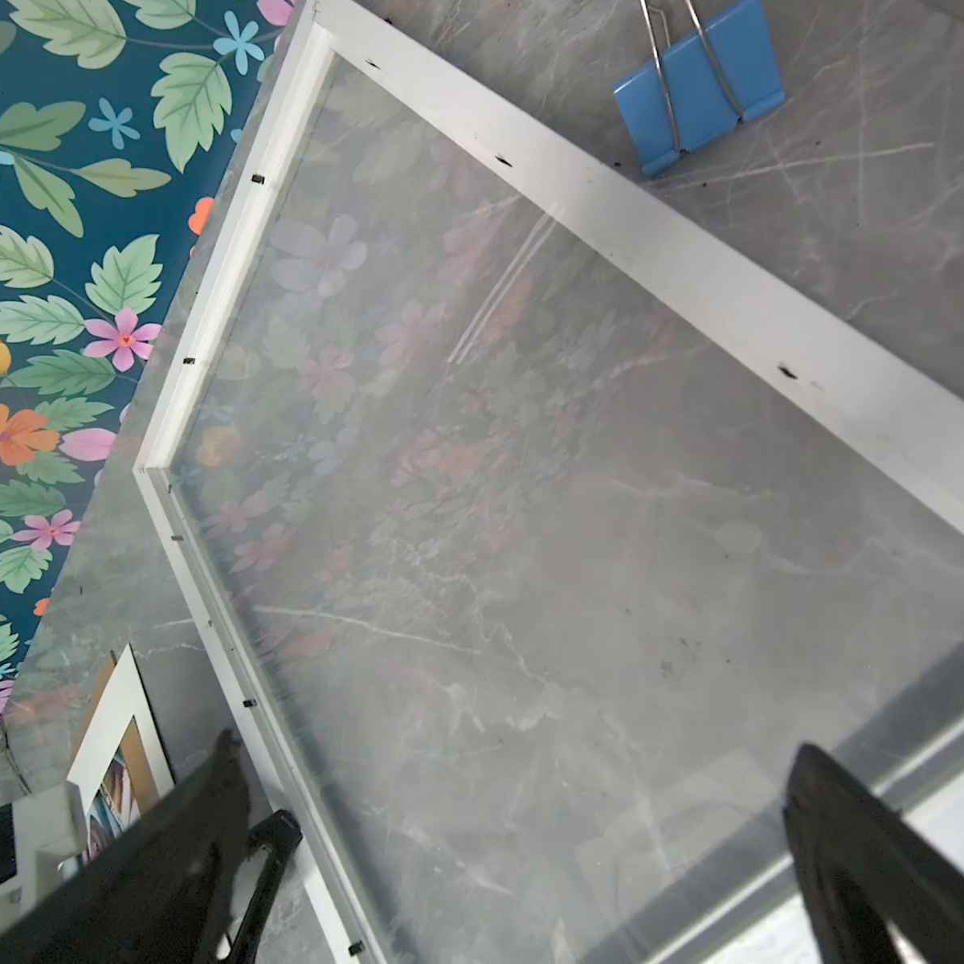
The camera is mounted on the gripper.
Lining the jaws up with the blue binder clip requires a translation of 6.6cm right and 11.3cm up.
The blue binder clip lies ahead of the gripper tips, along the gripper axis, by 15.8cm.
